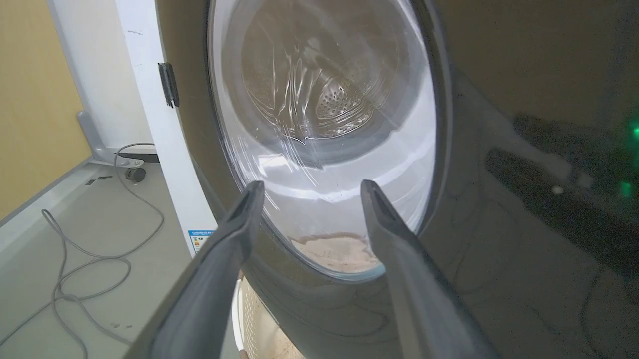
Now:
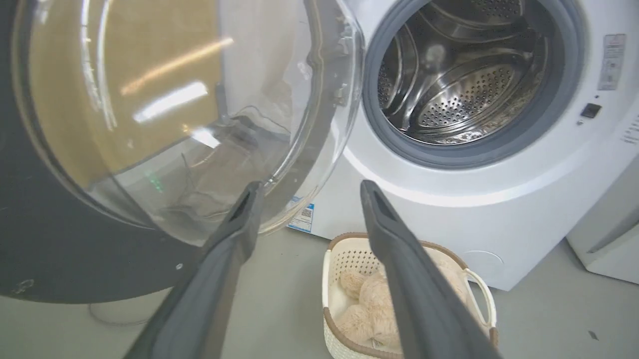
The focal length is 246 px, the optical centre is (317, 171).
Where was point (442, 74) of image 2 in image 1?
[322, 68]
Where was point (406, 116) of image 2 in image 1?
[303, 112]
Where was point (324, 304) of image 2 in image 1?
[239, 347]
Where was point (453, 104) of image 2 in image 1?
[341, 94]
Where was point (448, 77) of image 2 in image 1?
[330, 68]
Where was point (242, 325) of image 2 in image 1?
out of view
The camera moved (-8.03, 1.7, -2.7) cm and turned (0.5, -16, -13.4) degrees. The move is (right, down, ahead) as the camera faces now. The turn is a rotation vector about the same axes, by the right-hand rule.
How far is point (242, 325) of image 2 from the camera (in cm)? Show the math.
Match in image 1: out of view, so can't triangulate
Estimated depth ≈ 51.5 cm
